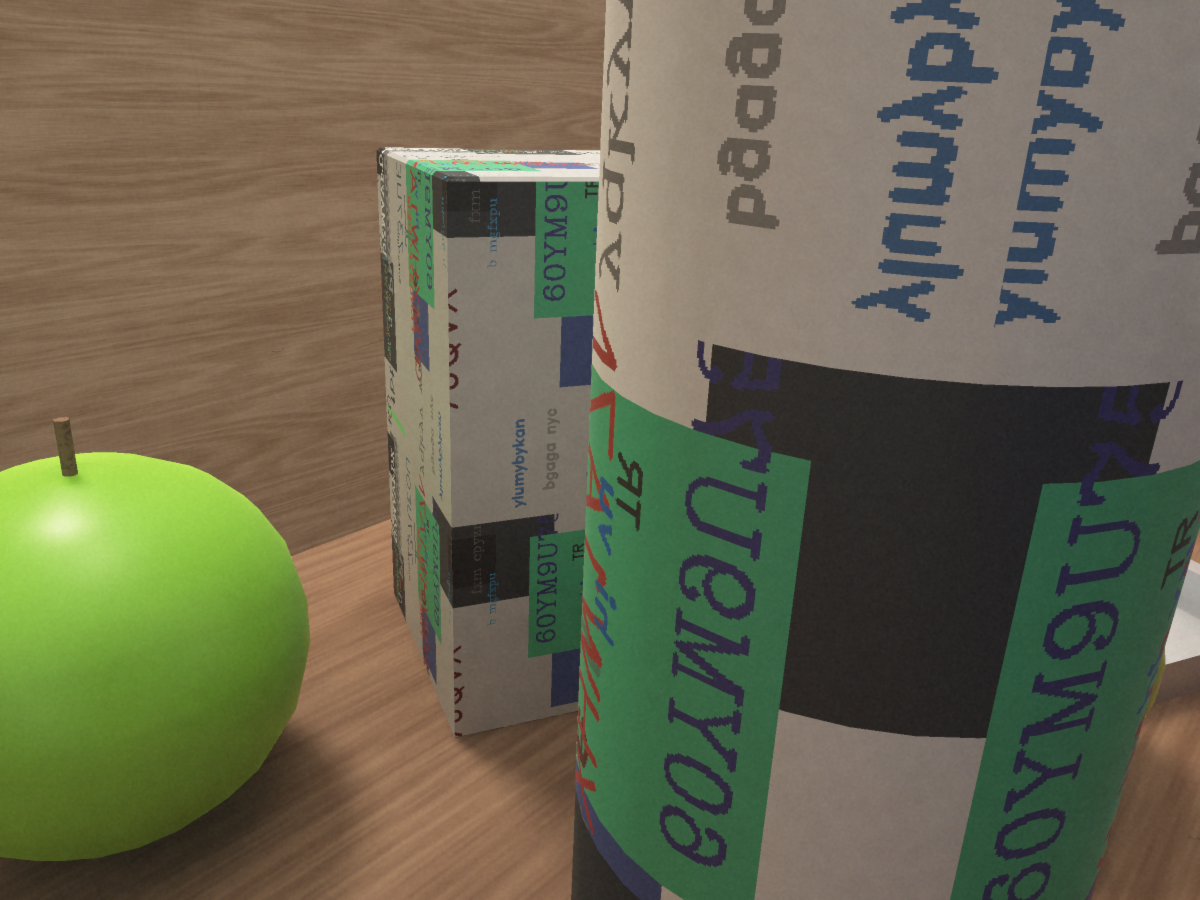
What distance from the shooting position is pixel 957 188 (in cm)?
8.1

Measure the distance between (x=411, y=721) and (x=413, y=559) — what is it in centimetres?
4.0

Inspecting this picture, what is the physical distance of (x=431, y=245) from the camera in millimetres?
188

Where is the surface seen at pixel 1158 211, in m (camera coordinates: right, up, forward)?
(0.047, 0.020, 0.082)

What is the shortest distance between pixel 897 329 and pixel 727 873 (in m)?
0.07

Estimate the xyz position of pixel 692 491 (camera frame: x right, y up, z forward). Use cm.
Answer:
(1.0, -0.4, 10.2)

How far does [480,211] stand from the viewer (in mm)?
176

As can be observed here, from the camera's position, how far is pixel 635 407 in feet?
0.35

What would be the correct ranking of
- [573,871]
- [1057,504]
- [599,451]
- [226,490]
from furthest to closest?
1. [226,490]
2. [573,871]
3. [599,451]
4. [1057,504]

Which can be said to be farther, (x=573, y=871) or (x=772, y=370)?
(x=573, y=871)

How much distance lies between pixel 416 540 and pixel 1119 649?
0.17 m

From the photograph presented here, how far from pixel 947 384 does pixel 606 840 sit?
79 mm

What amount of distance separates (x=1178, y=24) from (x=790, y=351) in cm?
4.0

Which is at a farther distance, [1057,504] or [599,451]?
[599,451]

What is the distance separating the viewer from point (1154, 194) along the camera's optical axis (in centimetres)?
8.1

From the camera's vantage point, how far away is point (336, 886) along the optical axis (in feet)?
0.58

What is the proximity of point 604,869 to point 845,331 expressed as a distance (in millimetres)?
84

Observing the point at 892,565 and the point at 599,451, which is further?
the point at 599,451

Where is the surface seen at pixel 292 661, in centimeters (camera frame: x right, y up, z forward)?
(-5.7, -3.9, 17.9)

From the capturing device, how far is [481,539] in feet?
0.66

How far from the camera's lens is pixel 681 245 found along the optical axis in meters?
0.10

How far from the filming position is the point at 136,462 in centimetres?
17.9

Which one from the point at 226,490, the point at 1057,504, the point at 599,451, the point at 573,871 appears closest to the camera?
the point at 1057,504
